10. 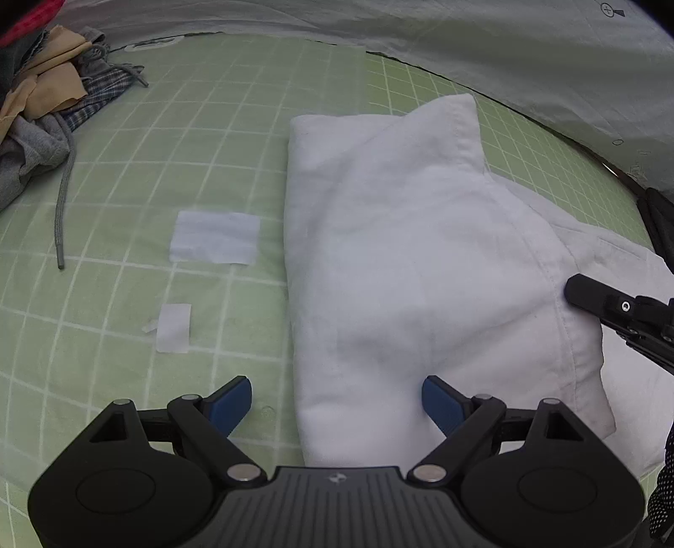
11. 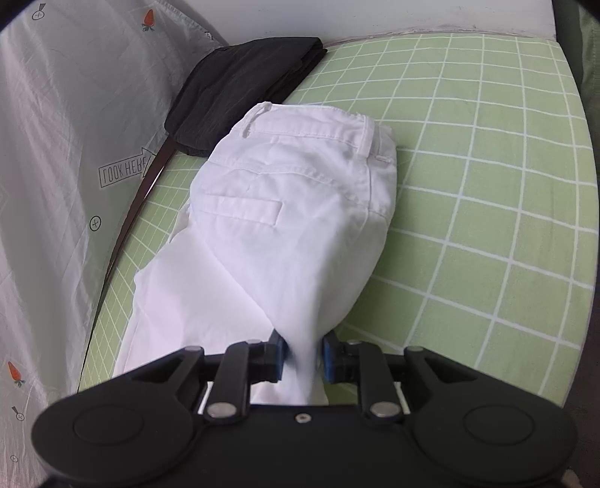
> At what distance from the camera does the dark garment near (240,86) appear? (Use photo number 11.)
35.0 centimetres
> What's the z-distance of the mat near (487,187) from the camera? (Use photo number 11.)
16.6 centimetres
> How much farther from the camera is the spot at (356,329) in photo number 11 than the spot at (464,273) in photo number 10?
3.7 centimetres
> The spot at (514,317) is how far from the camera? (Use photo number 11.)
12.9 centimetres
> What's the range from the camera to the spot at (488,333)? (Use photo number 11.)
13.6 centimetres
